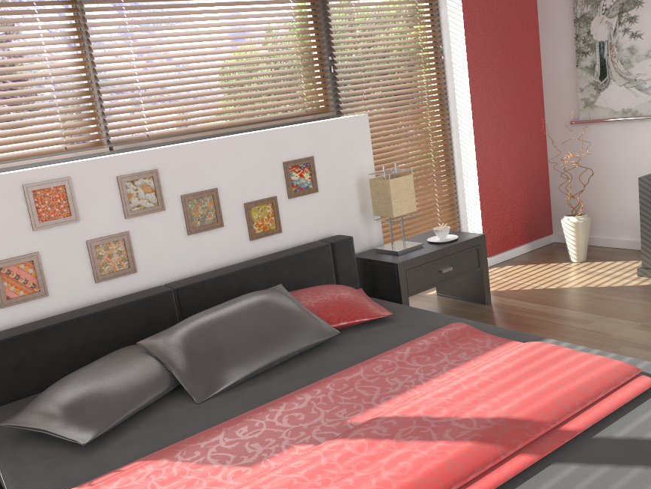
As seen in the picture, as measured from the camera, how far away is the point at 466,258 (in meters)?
3.84

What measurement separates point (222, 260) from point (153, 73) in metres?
1.02

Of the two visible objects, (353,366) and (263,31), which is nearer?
(353,366)

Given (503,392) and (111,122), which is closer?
(503,392)

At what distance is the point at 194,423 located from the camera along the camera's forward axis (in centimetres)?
223

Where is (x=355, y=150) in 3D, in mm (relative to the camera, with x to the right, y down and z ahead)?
(174, -541, 3847)

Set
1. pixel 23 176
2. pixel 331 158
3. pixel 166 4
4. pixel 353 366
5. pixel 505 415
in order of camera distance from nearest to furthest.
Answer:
1. pixel 505 415
2. pixel 353 366
3. pixel 23 176
4. pixel 166 4
5. pixel 331 158

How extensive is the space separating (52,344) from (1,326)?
0.25 meters

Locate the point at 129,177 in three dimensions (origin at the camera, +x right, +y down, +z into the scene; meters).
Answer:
(-0.91, -0.31, 3.05)

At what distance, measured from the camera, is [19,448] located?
222 centimetres

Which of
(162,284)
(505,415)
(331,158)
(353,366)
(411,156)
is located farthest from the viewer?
(411,156)

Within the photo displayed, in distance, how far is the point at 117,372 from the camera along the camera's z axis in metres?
2.43

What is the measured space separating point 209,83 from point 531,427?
2564 mm

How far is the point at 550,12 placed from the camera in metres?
4.79

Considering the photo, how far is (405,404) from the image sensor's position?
2056mm

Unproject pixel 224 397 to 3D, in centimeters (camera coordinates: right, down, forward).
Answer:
(-37, 56, 241)

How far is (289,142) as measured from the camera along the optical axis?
141 inches

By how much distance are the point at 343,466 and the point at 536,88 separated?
3.92 metres

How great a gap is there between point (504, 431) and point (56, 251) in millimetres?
2043

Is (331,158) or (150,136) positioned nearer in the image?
(150,136)

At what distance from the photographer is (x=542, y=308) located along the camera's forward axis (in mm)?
3771

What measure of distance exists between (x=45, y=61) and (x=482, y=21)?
2865 millimetres

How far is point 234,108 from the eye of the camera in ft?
12.1
